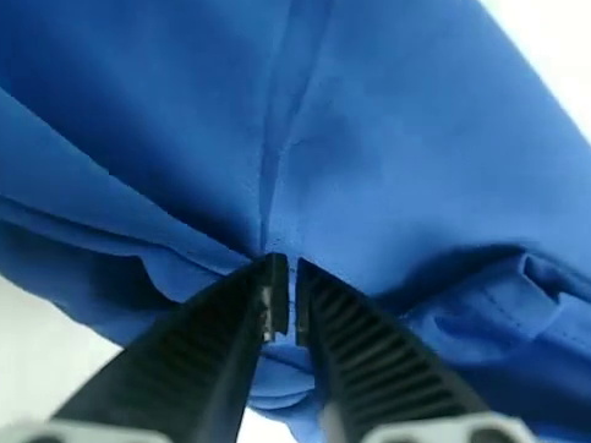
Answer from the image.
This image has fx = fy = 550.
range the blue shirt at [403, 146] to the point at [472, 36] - 3.0 centimeters.
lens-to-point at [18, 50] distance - 12.8 centimeters.
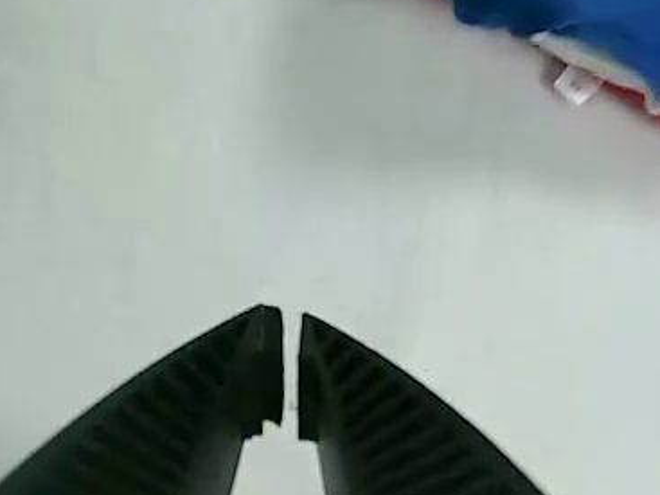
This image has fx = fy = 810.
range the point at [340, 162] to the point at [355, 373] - 18.1 centimeters.
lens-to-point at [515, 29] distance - 22.6 centimeters.
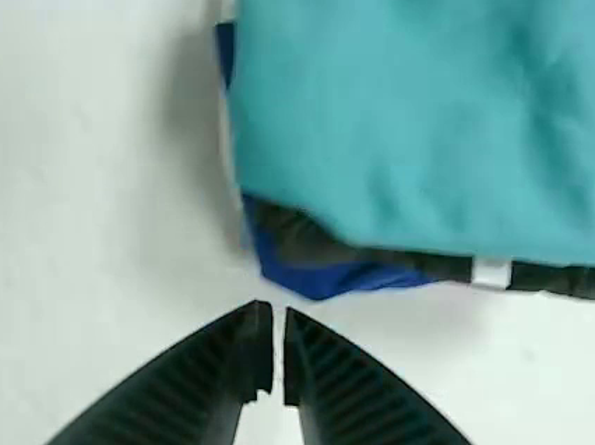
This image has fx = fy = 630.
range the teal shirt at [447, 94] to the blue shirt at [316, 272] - 9.3 centimeters.
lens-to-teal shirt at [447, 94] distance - 26.5 centimeters.
